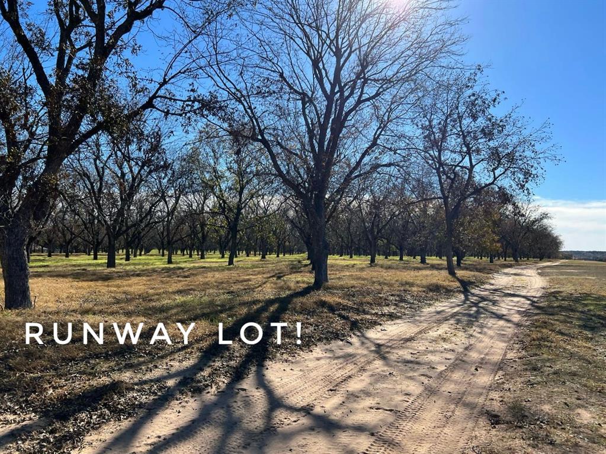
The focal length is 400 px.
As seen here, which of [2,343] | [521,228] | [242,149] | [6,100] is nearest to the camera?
[2,343]

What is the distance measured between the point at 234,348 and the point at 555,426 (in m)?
4.77

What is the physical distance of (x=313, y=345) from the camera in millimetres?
7602

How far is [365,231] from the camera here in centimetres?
5034

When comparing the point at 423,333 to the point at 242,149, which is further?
the point at 242,149

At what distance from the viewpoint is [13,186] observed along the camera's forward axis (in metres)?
9.77

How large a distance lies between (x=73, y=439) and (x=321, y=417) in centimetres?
247

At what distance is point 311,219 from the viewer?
54.8ft

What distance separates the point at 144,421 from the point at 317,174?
12685mm

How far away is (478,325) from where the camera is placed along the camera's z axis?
10.1 m

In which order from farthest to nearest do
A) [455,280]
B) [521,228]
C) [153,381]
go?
1. [521,228]
2. [455,280]
3. [153,381]

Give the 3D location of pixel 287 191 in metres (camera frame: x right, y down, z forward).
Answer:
(-0.87, -1.93, 21.95)

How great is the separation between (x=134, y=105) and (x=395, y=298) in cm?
1016

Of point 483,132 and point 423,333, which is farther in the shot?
point 483,132

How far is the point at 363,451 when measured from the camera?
373 cm

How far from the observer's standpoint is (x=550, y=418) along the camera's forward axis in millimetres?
4395

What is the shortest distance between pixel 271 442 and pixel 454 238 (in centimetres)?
3306

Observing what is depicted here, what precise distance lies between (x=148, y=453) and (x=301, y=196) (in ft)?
41.3

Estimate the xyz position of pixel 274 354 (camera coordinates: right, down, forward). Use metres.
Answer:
(-0.48, 2.18, 6.88)

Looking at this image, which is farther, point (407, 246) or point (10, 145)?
point (407, 246)

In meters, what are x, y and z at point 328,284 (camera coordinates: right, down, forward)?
(1.06, 2.39, 16.81)

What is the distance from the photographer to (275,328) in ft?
28.2

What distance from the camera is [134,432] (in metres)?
4.02
